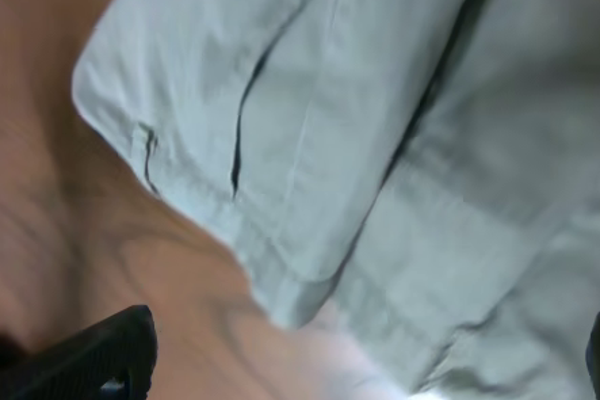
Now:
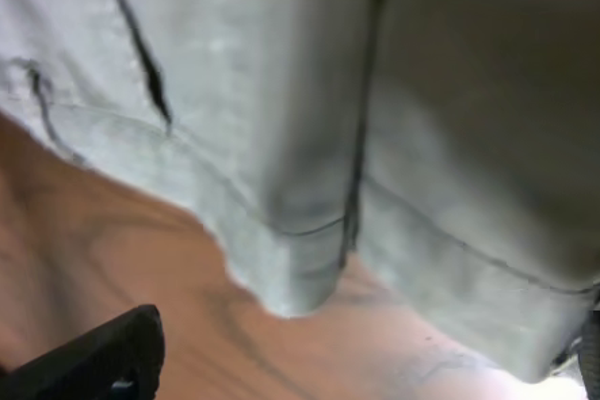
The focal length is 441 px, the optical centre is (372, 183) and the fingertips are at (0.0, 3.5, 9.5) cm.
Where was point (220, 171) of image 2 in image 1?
[265, 232]
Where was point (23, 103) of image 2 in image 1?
[135, 151]
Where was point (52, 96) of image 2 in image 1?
[155, 151]
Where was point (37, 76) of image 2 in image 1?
[151, 137]
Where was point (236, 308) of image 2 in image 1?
[232, 316]
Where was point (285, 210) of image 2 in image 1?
[306, 269]
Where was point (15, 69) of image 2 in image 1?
[140, 130]
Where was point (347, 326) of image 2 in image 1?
[311, 342]
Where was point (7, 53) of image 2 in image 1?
[136, 118]
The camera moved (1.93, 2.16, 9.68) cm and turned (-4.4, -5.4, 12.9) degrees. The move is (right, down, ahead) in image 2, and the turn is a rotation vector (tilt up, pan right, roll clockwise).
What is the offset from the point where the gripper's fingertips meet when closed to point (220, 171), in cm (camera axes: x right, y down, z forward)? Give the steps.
Same point in image 1: (265, 232)
Lens distortion: small
With the camera's turn undone = (265, 232) rotated by (4.4, 5.4, -12.9) degrees = (318, 215)
Parallax in x = 318 − 220 = 98 px
Pixels from centre = 318 − 372 = -54 px
Depth = (focal length × move right − pixels from centre × move ahead) / parallax = (441 × 1.93 − (-54) × 9.68) / 98 = (851.13 − (-522.72)) / 98 = 1373.85 / 98 = 14.0 cm
Right of the camera = (x − centre x) × depth / focal length = (220 − 372) × 14.0 / 441 = -4.8 cm
Down from the camera = (y − centre y) × depth / focal length = (171 − 183) × 14.0 / 441 = -0.4 cm
From the fingertips = (right, down, depth) − fingertips = (-4.8, -0.4, 14.0) − (0.0, 3.5, 9.5) = (-4.8, -3.9, 4.5) cm
Would closing now pinch that exact spot? no
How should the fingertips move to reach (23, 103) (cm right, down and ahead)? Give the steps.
Same point in image 1: (135, 151)
Lens distortion: small
With the camera's turn undone = (135, 151) rotated by (4.4, 5.4, -12.9) degrees = (180, 166)
Parallax in x = 180 − 23 = 157 px
Pixels from centre = 180 − 372 = -192 px
Depth = (focal length × move right − pixels from centre × move ahead) / parallax = (441 × 1.93 − (-192) × 9.68) / 157 = (851.13 − (-1858.56)) / 157 = 2709.69 / 157 = 17.3 cm
Right of the camera ≈ -13.9 cm
Down from the camera ≈ -3.2 cm
From the fingertips = (right, down, depth) − fingertips = (-13.9, -3.2, 17.3) − (0.0, 3.5, 9.5) = (-13.9, -6.7, 7.8) cm
Would closing now pinch that exact spot? no
